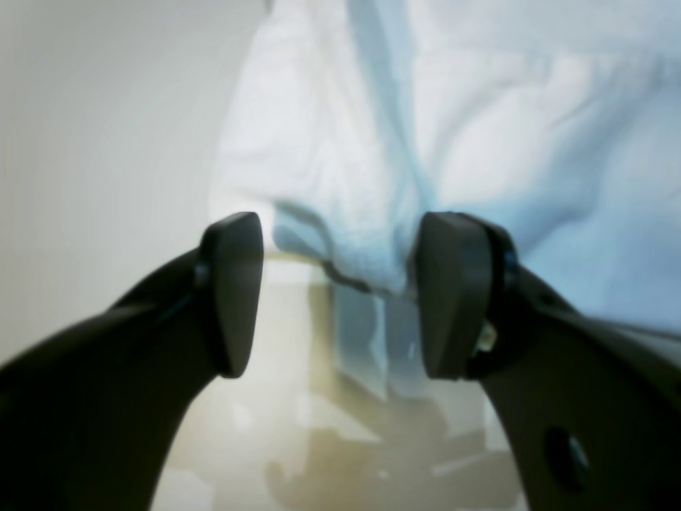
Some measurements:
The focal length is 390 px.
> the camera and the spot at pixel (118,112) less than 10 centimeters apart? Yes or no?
No.
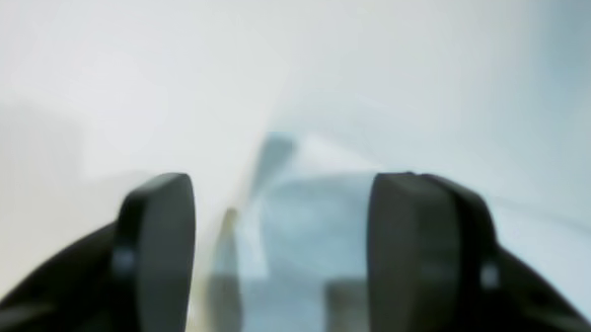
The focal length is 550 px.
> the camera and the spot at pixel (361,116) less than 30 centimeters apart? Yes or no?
Yes.
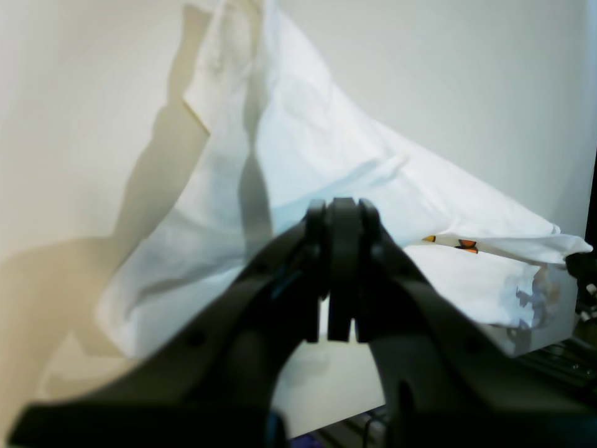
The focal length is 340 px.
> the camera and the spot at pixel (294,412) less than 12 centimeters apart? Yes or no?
No.
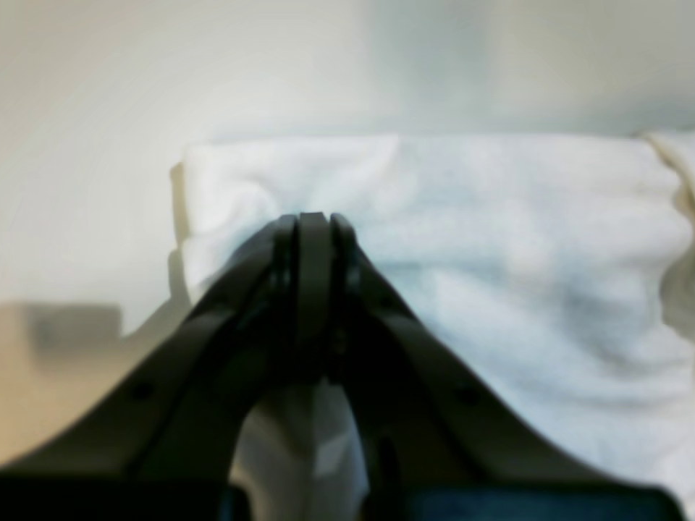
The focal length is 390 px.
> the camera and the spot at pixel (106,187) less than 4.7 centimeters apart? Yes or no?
No.
